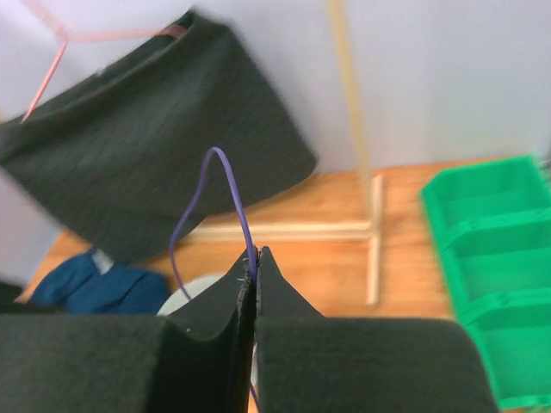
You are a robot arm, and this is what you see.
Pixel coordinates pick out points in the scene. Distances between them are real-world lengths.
Say how far the spot at (31,259) is from the spot at (531,295). Reply in plain English.
About 109.0 centimetres.
Check the photo: how much farther is the spot at (312,114) than the spot at (135,182)? Reply in plain English.
by 10.5 centimetres
How far into the scene is the spot at (31,259), counting from the camera? Reply in plain English.
96.5 centimetres or so.
how much further is the spot at (333,218) than the spot at (543,17) from the cam
Reply in plain English.
22.1 centimetres behind.
Please tell me the depth of the spot at (531,295) as seen from the camera. Reply in plain English.
Maybe 46.6 centimetres.
Give the depth of the spot at (235,101) relative to the camera. Reply in plain English.
It's roughly 59.4 centimetres from the lens.
What is the distance between the spot at (333,218) and the spot at (135,182), measured point to point? Reply in plain English.
Around 37.3 centimetres, point to point.
